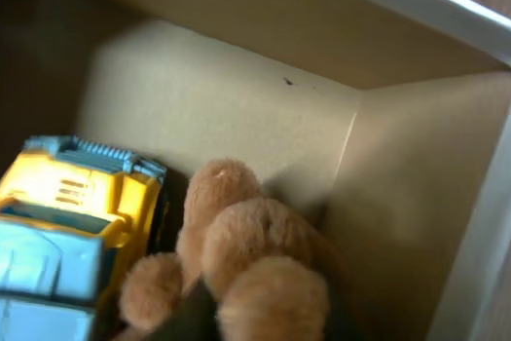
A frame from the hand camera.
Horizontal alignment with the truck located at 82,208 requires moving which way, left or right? left
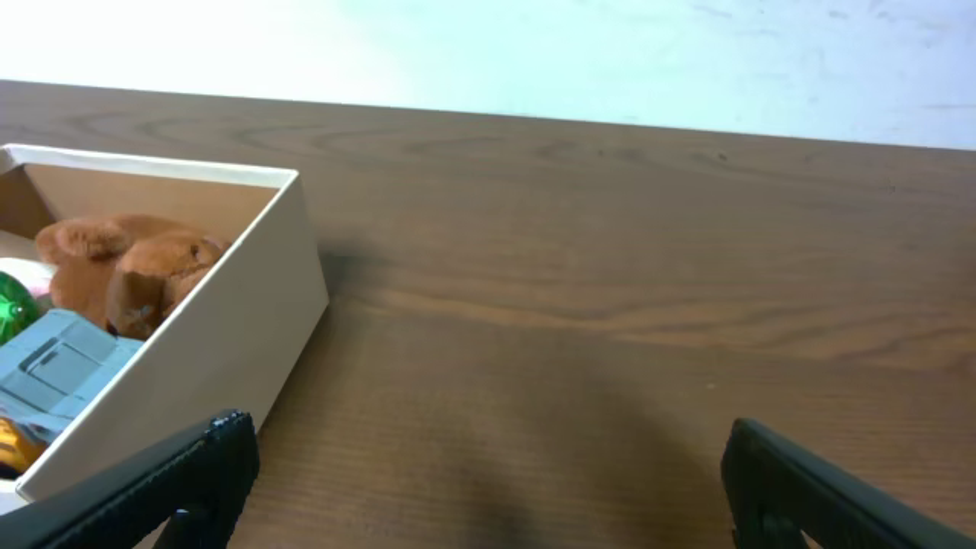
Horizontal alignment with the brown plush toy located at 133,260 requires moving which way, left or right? left
